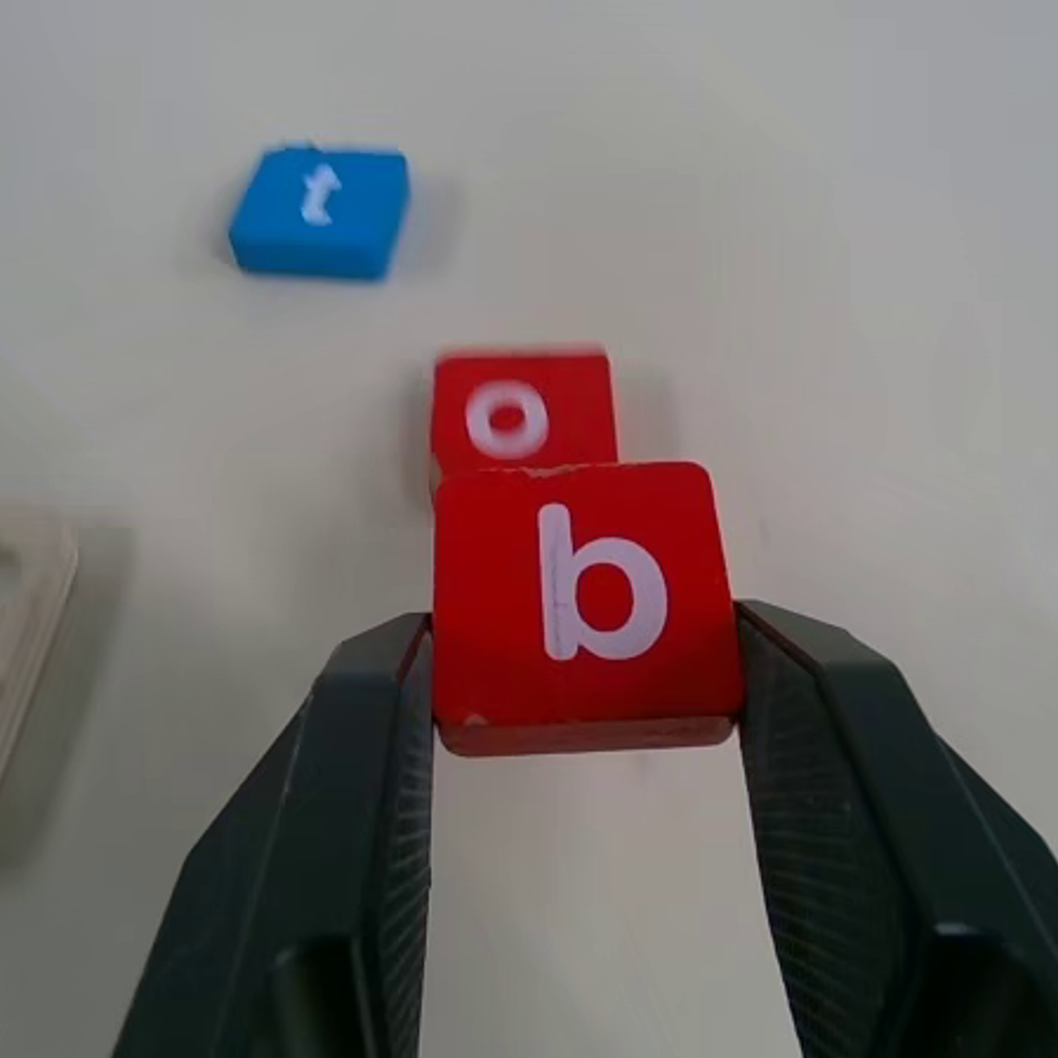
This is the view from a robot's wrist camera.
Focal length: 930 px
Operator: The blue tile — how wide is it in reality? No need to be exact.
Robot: 3 cm.
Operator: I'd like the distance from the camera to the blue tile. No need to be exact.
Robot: 19 cm.
